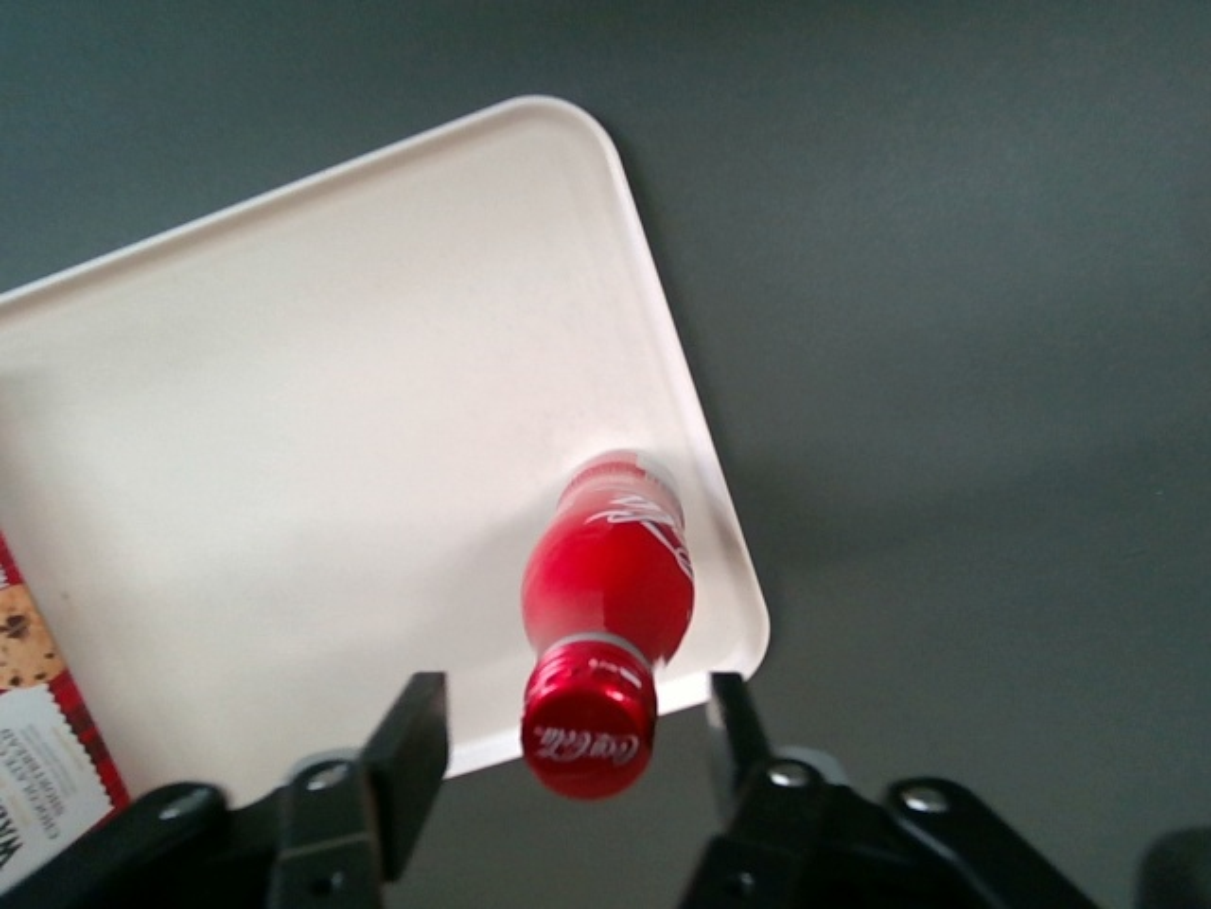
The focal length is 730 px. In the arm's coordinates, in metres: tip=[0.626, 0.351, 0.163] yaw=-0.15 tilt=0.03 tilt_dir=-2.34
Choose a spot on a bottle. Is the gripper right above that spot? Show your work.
Bottle: at (610, 580)
Where the gripper would land: (568, 706)
Error right in the image ≈ 0.009 m
Error up in the image ≈ 0.016 m
Image right, in the arm's axes = (cos(yaw), sin(yaw)) = (cos(-0.15), sin(-0.15)) = (0.989, -0.149)
Image up, in the arm's axes = (-sin(yaw), cos(yaw)) = (0.149, 0.989)
Move = error right * image right + error up * image up = 0.009 * (0.989, -0.149) + 0.016 * (0.149, 0.989) = (0.011, 0.014) m
Goal = tip + move = (0.626, 0.351) + (0.011, 0.014) = (0.637, 0.365) m
Distance to move = sqrt(0.011^2 + 0.014^2) = 0.018 m
Lined up (within 0.02 m)? 0.018 < 0.02, so yes
